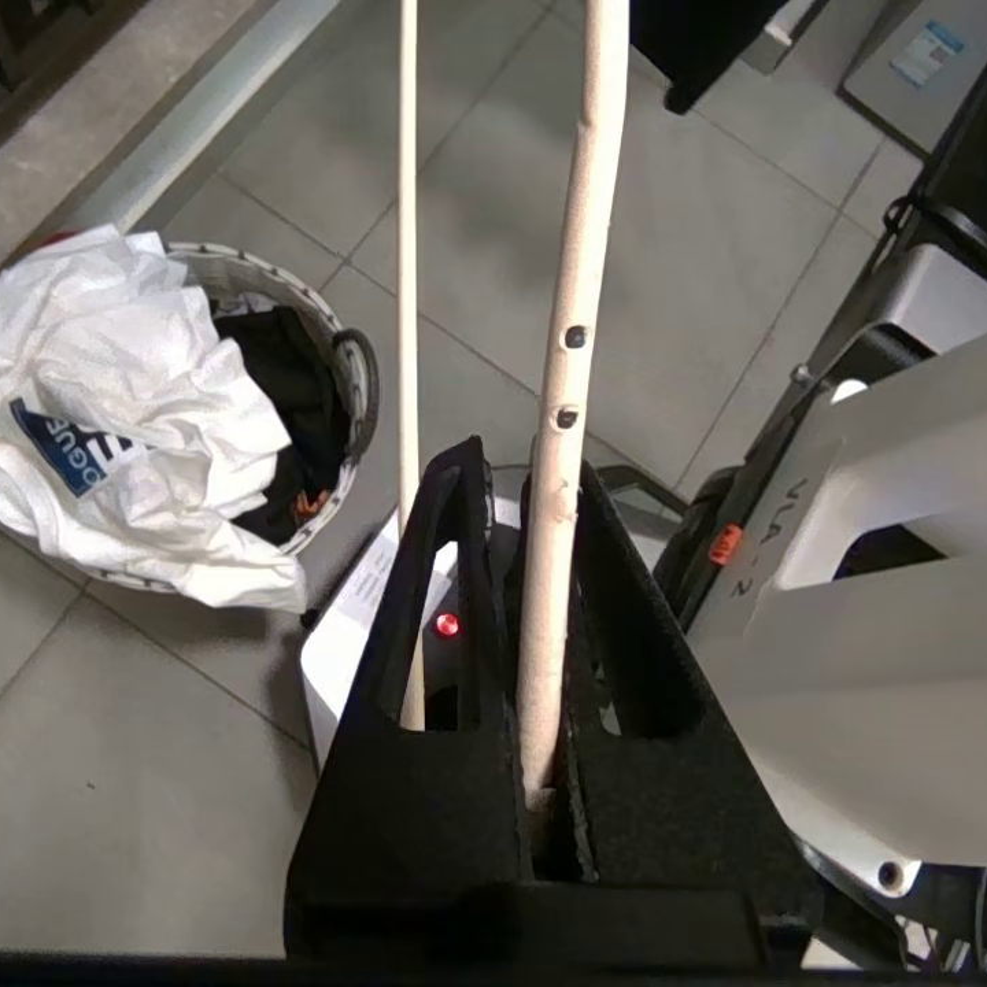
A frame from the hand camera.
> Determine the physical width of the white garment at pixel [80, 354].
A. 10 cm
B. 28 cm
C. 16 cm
B
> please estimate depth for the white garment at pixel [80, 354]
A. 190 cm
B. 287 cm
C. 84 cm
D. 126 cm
C
